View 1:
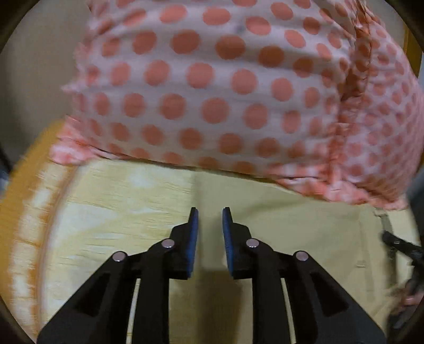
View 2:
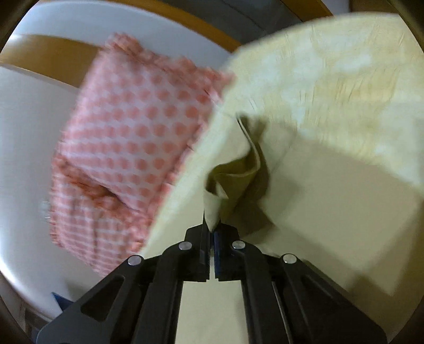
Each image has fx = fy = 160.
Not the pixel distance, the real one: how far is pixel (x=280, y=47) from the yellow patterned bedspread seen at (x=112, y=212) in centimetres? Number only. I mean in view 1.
26.2
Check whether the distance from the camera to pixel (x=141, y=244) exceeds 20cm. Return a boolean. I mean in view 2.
true
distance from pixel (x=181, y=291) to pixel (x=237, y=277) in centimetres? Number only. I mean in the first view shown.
8.3
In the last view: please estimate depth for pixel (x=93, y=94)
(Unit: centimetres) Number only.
31.5
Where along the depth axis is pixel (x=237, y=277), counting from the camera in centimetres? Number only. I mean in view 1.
6.8
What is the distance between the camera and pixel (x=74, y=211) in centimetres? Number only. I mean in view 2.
43.3
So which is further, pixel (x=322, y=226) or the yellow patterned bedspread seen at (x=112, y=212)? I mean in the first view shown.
pixel (x=322, y=226)
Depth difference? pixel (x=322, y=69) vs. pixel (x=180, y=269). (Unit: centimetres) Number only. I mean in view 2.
3.9
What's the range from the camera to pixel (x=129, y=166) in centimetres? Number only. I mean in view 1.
19.8
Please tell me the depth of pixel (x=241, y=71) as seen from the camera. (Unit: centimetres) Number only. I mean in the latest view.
27.1
